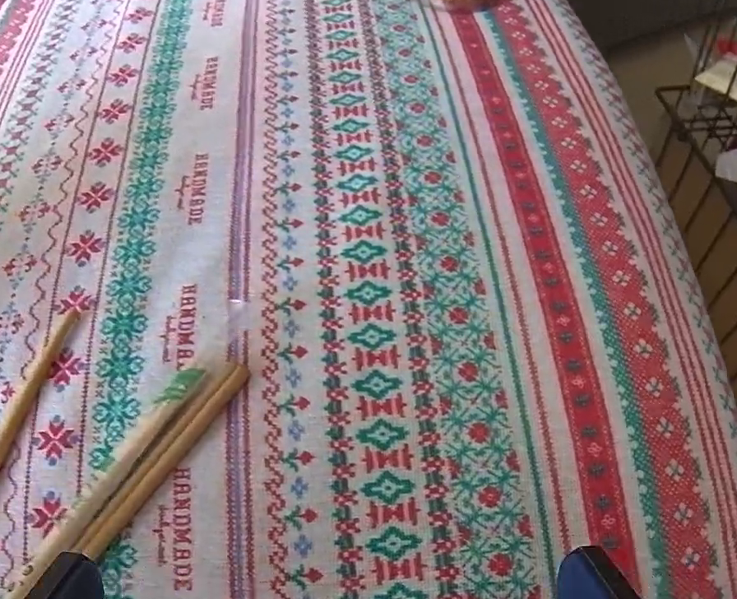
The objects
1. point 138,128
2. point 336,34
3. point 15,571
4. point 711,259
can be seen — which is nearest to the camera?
point 15,571

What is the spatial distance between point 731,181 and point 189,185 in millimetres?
371

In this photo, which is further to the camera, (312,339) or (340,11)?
(340,11)

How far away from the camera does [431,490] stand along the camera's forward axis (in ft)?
0.609

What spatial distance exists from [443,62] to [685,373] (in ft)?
0.625

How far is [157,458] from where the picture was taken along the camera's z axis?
0.620ft

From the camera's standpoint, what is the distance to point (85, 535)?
0.568 ft

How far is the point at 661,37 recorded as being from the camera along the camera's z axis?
0.785 meters

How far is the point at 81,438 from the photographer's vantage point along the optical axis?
0.643 feet

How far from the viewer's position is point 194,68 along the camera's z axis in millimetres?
297

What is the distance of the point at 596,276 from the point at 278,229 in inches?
4.94

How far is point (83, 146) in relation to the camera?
0.891ft

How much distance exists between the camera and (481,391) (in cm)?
20.3

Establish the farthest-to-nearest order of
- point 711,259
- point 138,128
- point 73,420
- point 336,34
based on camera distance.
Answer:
point 711,259
point 336,34
point 138,128
point 73,420

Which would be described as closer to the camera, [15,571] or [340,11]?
[15,571]

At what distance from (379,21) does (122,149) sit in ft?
0.504

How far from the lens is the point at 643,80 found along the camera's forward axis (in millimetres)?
731

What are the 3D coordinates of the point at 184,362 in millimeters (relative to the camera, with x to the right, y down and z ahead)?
(-66, 22, 211)

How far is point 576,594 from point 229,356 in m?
0.147

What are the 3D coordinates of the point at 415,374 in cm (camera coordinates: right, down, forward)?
(1.6, 2.6, 20.8)

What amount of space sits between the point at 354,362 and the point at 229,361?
0.144 ft

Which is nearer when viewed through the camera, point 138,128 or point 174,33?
point 138,128

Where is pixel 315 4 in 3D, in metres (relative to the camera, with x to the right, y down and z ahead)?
(-0.028, -0.173, 0.325)
